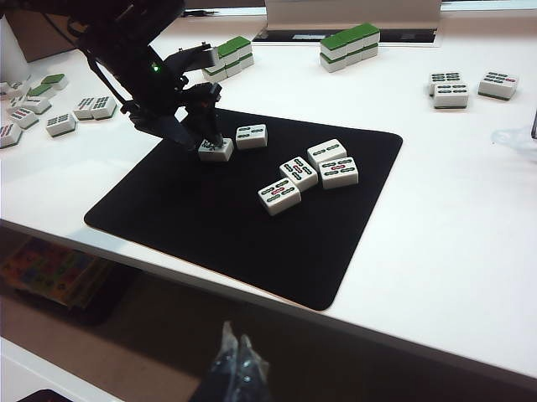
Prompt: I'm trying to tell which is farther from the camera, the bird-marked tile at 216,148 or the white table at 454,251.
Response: The bird-marked tile.

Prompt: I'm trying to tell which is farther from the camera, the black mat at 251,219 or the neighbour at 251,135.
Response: The neighbour.

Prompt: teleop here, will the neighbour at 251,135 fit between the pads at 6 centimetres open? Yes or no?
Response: Yes.

